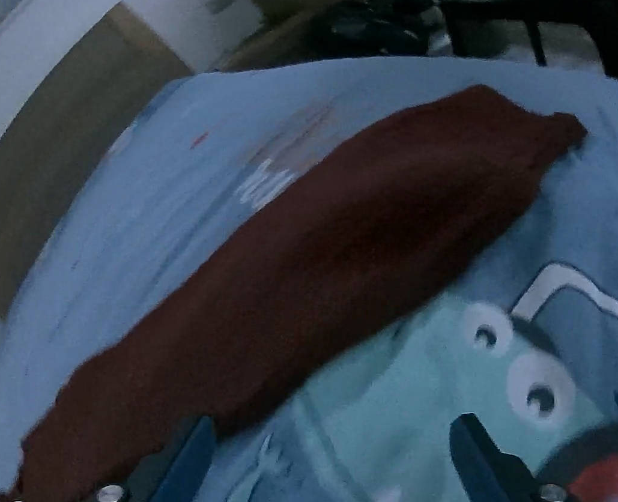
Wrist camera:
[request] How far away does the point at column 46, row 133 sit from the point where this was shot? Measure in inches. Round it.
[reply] 50 in, roughly.
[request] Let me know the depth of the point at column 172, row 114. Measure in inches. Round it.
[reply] Its depth is about 25 in.
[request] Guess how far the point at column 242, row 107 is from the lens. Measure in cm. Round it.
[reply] It's about 36 cm away.
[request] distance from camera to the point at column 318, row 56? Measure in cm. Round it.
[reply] It's 151 cm away.
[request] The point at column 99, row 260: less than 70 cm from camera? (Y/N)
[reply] Y
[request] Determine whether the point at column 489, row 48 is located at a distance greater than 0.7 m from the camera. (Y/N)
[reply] Y
